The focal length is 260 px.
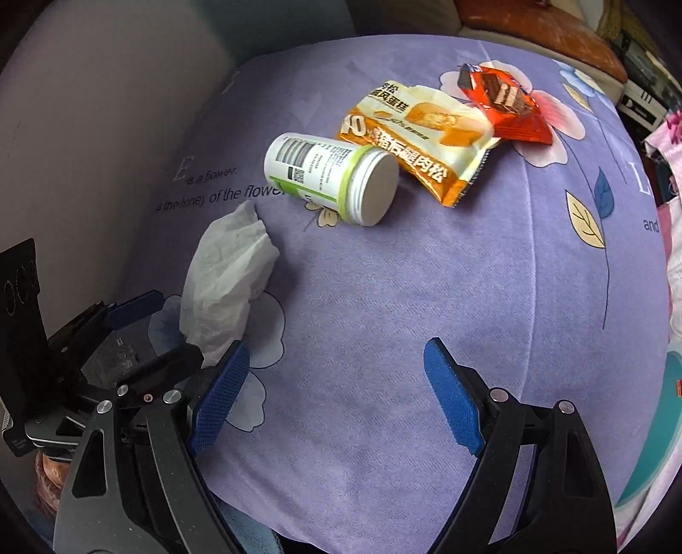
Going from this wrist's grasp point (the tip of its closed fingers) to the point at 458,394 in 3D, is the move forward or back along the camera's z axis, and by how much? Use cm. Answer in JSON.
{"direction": "back", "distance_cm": 5.3}

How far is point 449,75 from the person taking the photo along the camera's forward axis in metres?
0.207

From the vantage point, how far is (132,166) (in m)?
0.252

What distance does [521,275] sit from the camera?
0.145 m

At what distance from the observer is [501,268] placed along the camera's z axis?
0.151 metres

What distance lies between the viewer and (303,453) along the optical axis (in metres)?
0.156

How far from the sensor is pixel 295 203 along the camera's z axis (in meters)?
0.211

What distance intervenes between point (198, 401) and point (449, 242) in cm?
16.8

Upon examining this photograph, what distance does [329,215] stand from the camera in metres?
0.199

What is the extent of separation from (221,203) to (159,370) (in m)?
0.186

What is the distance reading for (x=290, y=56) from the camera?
0.969 ft

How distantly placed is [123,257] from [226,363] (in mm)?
318

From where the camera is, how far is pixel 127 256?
278 millimetres

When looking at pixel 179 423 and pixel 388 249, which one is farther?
pixel 388 249

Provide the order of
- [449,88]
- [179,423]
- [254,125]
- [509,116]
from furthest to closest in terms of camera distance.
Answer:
[254,125] → [449,88] → [509,116] → [179,423]

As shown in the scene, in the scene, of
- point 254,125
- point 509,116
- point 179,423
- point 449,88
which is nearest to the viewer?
point 179,423

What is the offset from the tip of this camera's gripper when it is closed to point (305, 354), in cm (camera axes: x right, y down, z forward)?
(-2.3, 1.9, 4.6)

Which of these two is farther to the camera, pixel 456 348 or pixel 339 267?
pixel 339 267

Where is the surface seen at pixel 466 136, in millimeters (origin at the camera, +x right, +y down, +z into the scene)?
(97, -103, 158)

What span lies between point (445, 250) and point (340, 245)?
75mm

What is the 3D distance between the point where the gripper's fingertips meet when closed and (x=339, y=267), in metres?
0.070

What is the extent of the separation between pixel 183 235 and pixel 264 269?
5.47 inches

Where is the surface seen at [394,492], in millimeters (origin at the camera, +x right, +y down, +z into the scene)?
(39, 150, 131)

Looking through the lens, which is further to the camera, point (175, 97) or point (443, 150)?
point (175, 97)

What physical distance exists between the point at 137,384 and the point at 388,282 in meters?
0.161

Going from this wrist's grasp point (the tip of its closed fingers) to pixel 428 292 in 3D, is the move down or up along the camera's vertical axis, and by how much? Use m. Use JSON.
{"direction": "up", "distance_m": 0.025}

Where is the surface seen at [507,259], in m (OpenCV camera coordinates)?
(0.116, -0.011, 0.152)
